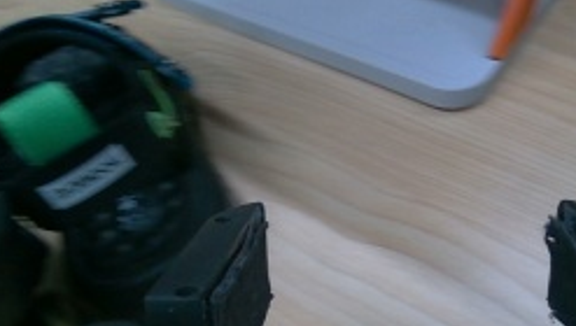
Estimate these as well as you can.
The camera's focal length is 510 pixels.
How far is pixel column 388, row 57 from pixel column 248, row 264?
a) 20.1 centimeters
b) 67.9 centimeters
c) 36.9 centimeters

a

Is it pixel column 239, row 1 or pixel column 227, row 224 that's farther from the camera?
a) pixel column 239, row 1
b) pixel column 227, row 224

a

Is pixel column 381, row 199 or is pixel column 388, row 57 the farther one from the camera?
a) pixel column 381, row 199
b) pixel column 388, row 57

b

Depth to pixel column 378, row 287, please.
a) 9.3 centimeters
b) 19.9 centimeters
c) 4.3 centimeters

b

